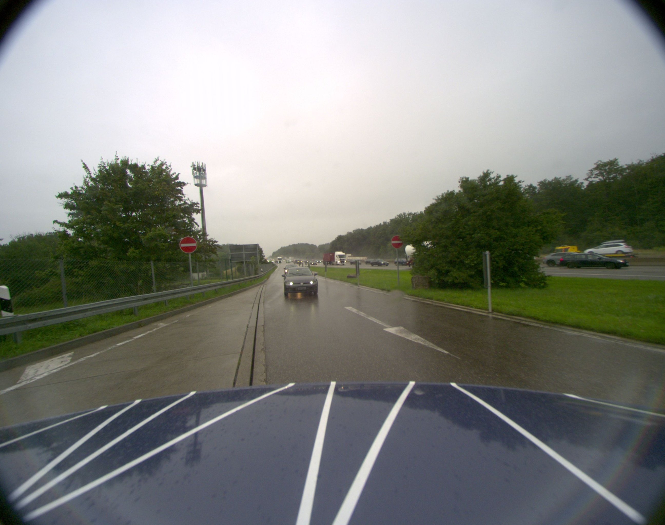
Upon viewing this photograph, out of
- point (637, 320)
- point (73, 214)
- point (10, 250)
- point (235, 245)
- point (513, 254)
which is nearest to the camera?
point (637, 320)

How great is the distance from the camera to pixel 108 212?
41.6ft

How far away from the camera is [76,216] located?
13874 millimetres

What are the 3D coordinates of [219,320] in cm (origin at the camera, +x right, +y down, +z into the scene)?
(-372, 178, 759)

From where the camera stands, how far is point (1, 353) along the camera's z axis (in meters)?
4.51

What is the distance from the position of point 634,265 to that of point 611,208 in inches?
2553

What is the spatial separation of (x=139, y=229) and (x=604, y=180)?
106 m

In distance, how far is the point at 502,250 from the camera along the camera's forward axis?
9512 mm

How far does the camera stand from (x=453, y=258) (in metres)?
10.7

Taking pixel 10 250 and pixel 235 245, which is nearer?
pixel 235 245

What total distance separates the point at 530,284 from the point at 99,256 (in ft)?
70.7

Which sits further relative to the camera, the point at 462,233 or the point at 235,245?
the point at 235,245

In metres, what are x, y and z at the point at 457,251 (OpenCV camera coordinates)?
(5.46, -0.59, 10.30)

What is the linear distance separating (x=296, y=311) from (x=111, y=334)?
4908 millimetres

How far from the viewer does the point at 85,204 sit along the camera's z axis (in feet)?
41.7

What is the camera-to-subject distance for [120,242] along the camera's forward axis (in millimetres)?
13304

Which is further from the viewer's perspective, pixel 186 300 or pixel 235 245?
pixel 235 245

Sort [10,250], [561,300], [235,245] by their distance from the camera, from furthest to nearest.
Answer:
[10,250] > [235,245] > [561,300]

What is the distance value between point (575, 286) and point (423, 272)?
349 inches

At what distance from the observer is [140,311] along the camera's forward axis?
814cm

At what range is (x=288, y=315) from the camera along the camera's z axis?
25.8 ft

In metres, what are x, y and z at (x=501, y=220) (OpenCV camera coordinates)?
(6.88, -1.82, 9.59)

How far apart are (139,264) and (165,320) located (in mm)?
8632
